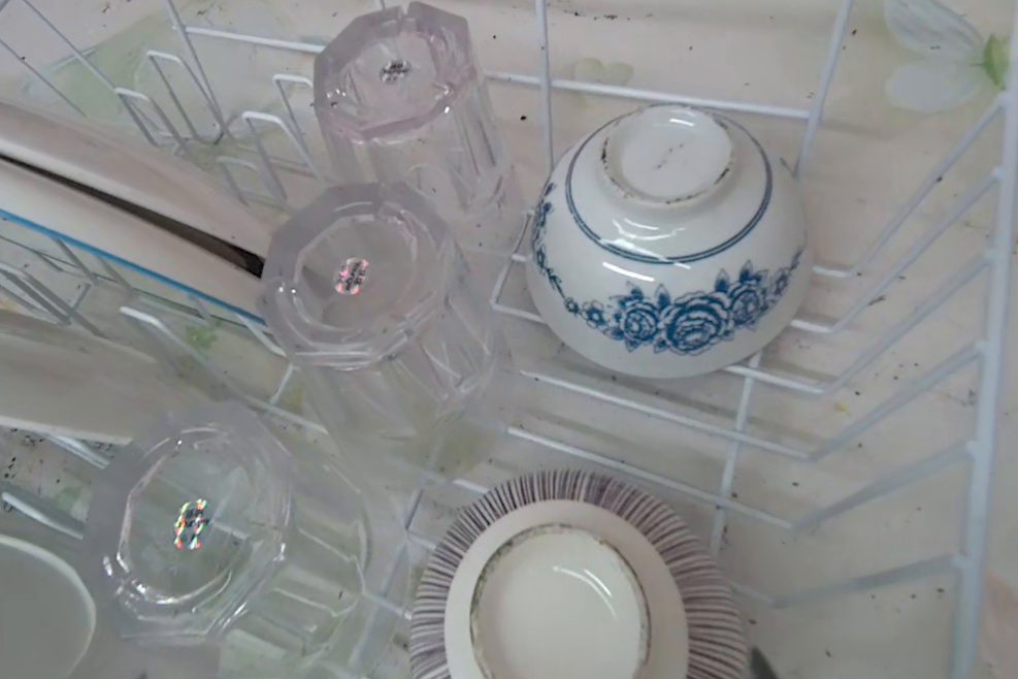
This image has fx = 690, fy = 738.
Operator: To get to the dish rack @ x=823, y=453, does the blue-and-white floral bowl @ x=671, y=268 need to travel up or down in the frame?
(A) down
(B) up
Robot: (A)
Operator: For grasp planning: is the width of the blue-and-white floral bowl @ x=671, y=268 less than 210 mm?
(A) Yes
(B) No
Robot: (A)
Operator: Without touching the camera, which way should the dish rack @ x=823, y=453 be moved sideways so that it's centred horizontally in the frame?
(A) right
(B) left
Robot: (B)
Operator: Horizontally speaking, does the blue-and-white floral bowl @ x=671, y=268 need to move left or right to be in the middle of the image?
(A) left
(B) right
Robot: (A)
